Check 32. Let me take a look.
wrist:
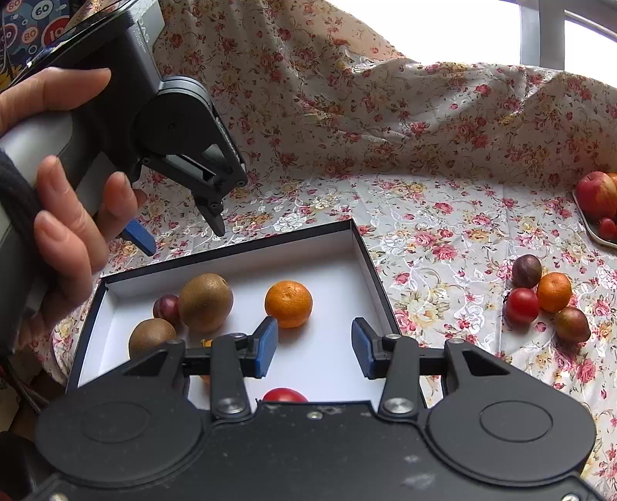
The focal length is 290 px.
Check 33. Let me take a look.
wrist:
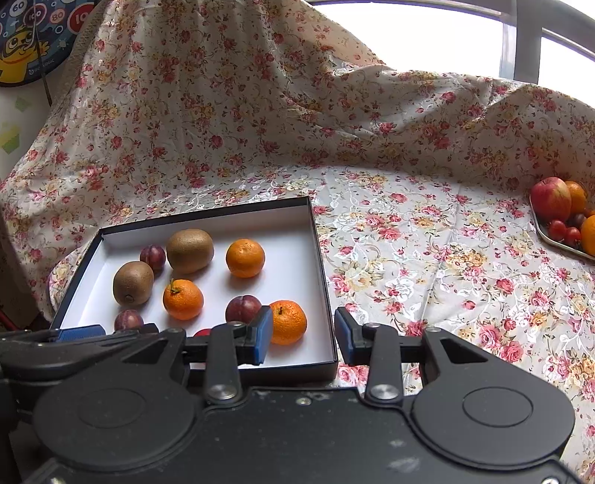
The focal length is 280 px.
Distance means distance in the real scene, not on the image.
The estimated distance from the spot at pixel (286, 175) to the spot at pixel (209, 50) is 289 millimetres.
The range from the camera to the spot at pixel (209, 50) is 403 millimetres.
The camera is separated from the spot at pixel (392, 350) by 76 millimetres.
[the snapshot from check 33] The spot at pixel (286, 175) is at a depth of 471 millimetres.
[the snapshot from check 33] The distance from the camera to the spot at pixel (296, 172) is 477 millimetres.
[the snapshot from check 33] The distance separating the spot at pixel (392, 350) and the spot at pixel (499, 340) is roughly 211 millimetres.
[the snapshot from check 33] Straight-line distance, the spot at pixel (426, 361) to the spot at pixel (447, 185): 408 millimetres.
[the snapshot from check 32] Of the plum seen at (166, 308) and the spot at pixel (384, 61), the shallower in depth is the plum seen at (166, 308).
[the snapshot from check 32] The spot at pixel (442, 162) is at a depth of 412 millimetres.
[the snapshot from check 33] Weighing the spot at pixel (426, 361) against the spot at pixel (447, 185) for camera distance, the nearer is the spot at pixel (426, 361).
